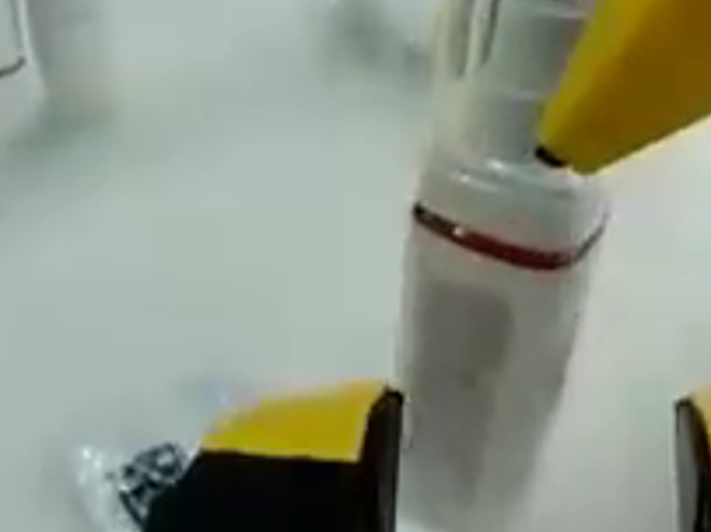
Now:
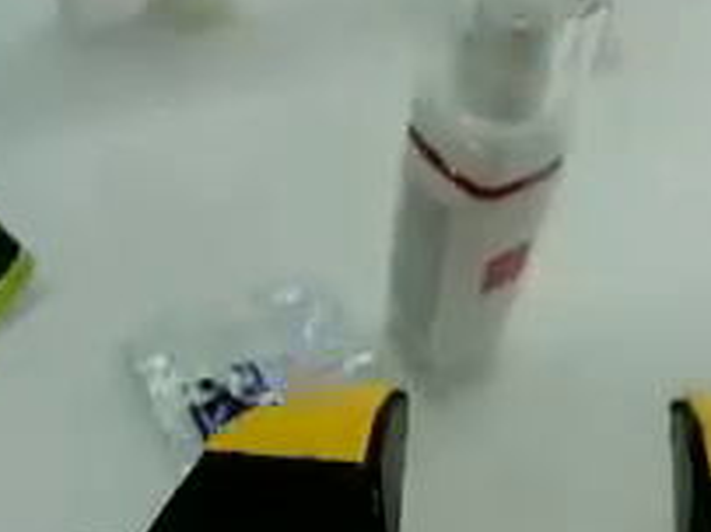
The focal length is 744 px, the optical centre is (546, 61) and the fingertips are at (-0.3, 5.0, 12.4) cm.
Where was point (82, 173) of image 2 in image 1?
out of view
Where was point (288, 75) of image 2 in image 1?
[177, 163]
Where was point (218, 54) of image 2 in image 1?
[105, 152]
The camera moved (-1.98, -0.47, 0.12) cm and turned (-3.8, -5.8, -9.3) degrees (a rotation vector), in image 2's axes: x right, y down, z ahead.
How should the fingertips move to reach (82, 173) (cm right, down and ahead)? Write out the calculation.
Same point in image 1: out of view, so can't triangulate
Depth ≈ 21.3 cm
Right of the camera ≈ -15.6 cm
Down from the camera ≈ 3.8 cm
From the fingertips = (right, down, depth) - fingertips = (-15.6, 3.8, 21.3) - (-0.3, 5.0, 12.4) = (-15.3, -1.2, 8.9) cm
Would closing now pinch that exact spot? no
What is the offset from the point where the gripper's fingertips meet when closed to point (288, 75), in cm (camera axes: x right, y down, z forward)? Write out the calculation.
Same point in image 1: (177, 163)
Lens distortion: too large to triangulate
Depth ≈ 28.1 cm
Right of the camera ≈ -10.2 cm
Down from the camera ≈ 0.5 cm
From the fingertips = (right, down, depth) - fingertips = (-10.2, 0.5, 28.1) - (-0.3, 5.0, 12.4) = (-9.9, -4.5, 15.7) cm
Would closing now pinch that exact spot? no
